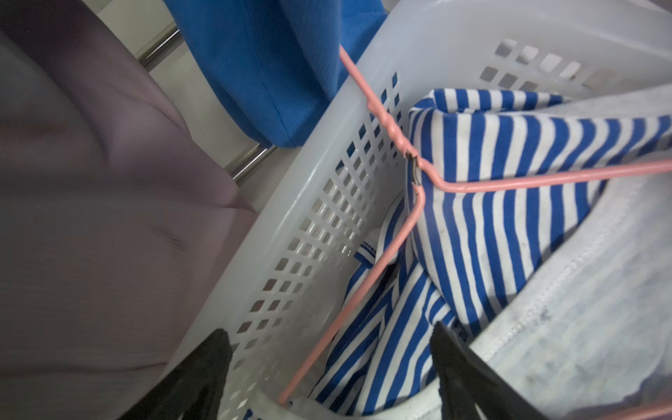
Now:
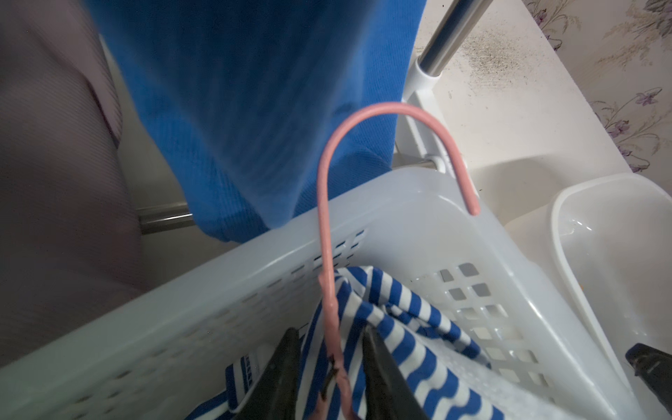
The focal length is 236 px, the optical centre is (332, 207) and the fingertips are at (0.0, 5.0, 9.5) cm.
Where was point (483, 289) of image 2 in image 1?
[526, 54]
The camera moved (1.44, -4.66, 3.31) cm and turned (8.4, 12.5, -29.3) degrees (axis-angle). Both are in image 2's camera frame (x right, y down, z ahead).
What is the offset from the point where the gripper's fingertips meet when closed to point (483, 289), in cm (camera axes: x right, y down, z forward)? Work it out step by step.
Same point in image 1: (526, 54)
Lens distortion: small, but non-square pixels can throw off triangulation
Estimated depth ≈ 11.1 cm
Right of the camera ≈ 7.2 cm
Down from the camera ≈ 3.7 cm
From the fingertips = (right, down, depth) − fingertips = (7.2, 3.7, 11.1) − (0.0, 5.0, 9.5) = (7.2, -1.3, 1.6) cm
Between the fingers? no
